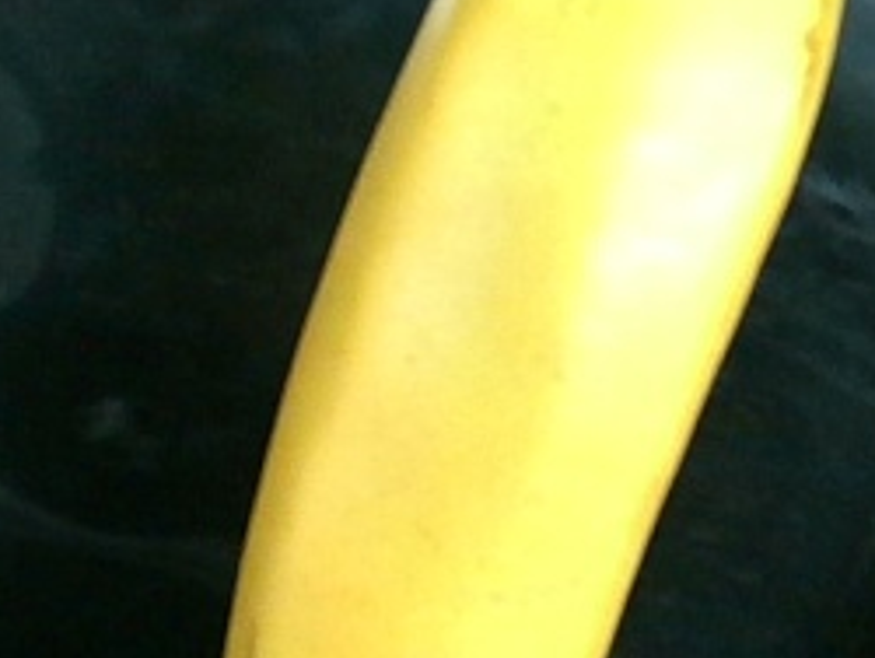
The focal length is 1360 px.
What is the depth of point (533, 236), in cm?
10.4
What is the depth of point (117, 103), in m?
0.17
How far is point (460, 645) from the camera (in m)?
0.11
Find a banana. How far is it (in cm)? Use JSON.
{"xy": [526, 365], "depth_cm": 10.6}
